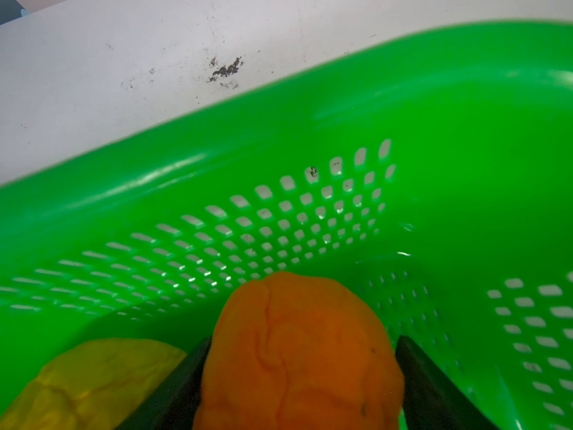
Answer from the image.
> The green basket located at column 485, row 149 — depth, in meters?
0.062
> From where the camera stands, is the yellow lemon-like fruit located at column 87, row 380 or the point at column 125, row 48 closer?
yellow lemon-like fruit located at column 87, row 380
> Measure how much further back the point at column 456, row 360 is relative to the point at column 131, row 390. I need it in meters.
0.020
> How far is the point at column 25, row 51 from me, looking through this camera, in meters?
0.242
> How far does the camera sit from the point at column 58, row 28, in meters?
0.242
